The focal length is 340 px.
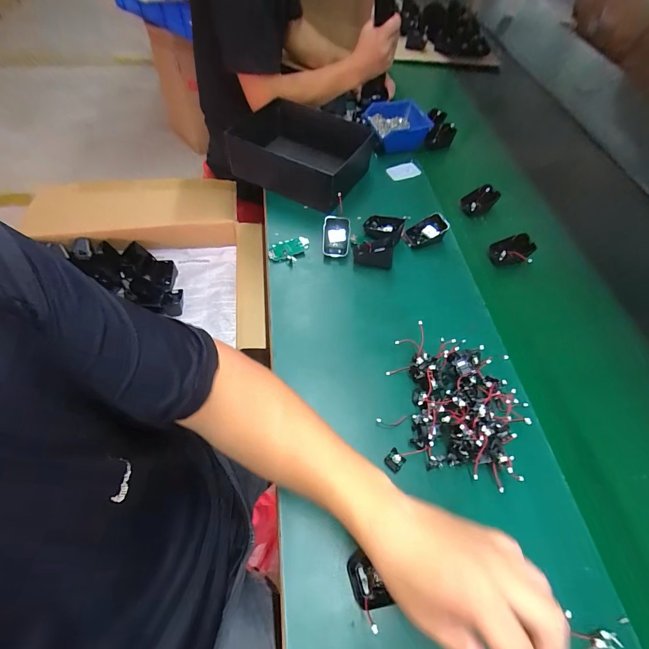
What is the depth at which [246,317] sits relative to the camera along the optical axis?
2.161 ft

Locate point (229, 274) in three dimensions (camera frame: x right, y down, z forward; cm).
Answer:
(-22.8, -12.0, 81.3)

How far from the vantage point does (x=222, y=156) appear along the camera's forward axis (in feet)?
2.984

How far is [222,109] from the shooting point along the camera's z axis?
0.773m

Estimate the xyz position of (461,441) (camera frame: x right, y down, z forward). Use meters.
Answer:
(0.163, 0.139, 0.400)

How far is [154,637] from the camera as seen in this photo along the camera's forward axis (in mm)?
289

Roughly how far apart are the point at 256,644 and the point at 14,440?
424mm

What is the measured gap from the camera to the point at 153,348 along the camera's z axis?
0.293 metres

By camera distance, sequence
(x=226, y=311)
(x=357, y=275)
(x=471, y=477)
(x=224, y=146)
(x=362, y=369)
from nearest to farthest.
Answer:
(x=471, y=477), (x=362, y=369), (x=357, y=275), (x=226, y=311), (x=224, y=146)

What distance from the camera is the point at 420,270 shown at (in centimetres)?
57.3

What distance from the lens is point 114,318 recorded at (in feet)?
0.857

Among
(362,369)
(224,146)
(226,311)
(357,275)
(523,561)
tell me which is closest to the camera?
(523,561)

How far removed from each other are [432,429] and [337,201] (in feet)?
1.477

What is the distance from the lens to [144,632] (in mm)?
281

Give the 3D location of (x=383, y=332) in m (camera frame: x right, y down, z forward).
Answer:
(0.089, 0.012, 0.505)

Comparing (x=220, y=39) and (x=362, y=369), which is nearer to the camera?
(x=362, y=369)

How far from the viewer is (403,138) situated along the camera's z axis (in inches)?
28.67

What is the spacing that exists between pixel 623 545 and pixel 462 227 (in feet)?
1.760

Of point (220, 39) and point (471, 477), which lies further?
point (220, 39)

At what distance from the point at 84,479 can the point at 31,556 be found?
45 mm

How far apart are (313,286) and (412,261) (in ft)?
0.598

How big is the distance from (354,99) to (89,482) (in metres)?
0.939

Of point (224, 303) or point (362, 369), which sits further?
point (224, 303)
